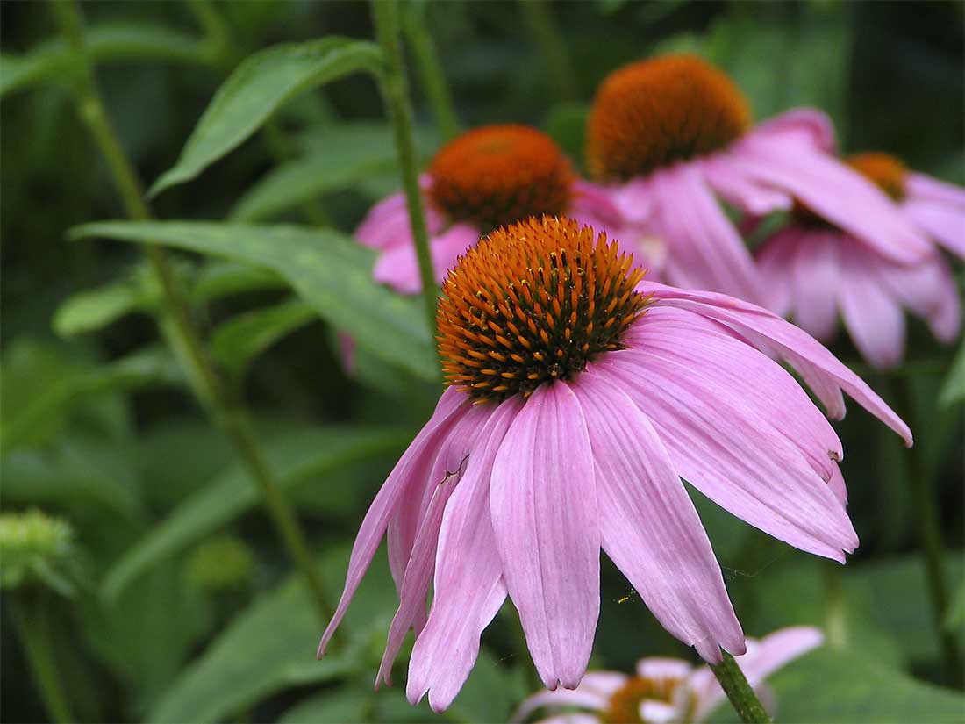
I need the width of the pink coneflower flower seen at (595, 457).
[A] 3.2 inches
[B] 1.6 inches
[A]

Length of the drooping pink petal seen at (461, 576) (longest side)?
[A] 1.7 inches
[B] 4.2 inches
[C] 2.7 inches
[A]

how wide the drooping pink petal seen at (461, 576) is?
0.4 inches.

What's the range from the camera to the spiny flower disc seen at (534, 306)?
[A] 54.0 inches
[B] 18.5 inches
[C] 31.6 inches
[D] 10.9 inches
[D]

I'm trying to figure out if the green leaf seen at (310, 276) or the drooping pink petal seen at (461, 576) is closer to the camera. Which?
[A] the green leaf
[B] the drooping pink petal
[B]

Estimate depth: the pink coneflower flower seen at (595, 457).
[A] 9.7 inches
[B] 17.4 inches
[A]

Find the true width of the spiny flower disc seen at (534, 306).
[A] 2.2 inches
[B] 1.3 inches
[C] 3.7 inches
[B]

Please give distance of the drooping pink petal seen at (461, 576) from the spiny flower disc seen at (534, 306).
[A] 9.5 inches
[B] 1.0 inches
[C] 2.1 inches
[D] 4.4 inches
[C]

